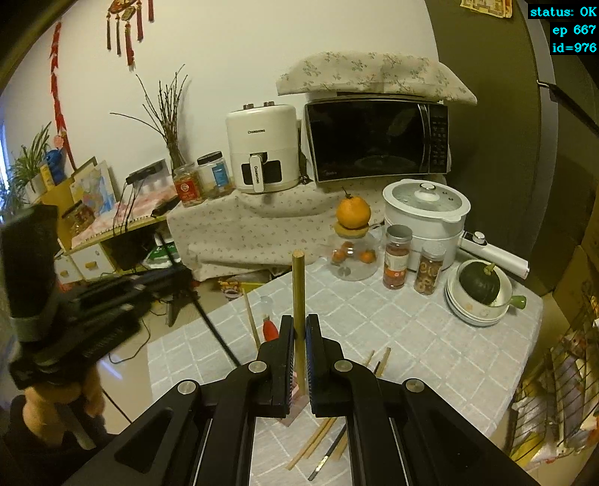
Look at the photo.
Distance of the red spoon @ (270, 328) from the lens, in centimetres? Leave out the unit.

29.8

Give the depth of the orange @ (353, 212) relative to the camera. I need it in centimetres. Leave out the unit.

49.6

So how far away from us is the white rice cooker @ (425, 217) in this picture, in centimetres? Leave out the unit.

44.0

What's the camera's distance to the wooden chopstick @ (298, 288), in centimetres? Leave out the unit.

10.7

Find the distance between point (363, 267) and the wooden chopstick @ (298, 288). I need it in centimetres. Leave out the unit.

49.3

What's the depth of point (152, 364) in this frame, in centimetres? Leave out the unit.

43.9

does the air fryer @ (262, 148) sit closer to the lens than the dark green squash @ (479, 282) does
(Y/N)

N

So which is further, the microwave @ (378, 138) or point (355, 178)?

point (355, 178)

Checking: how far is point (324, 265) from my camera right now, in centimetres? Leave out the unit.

64.0

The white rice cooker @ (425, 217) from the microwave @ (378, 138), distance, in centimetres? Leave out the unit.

29.8

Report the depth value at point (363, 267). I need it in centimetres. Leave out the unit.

57.3

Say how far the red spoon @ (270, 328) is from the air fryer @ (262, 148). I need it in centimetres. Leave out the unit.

56.8

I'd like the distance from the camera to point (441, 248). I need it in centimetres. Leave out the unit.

44.1

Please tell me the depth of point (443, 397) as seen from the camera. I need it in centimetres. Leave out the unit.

30.1

